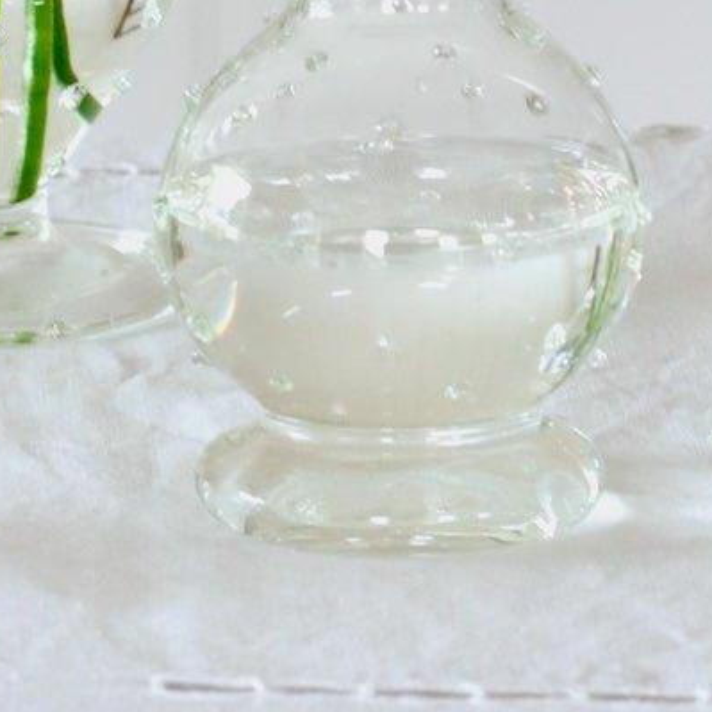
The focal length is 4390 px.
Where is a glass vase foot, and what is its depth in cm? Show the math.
Location: (398, 484)
Edges: (198, 484), (598, 484)
Span in the image = 598 - 198 = 400 px
Real span ≈ 5.9 cm
Distance from the camera = focal length · real span / span in the image = 4390 · 5.9 / 400 = 64.8 cm
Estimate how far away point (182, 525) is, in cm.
64.2
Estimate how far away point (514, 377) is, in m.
0.632
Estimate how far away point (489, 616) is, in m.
0.607
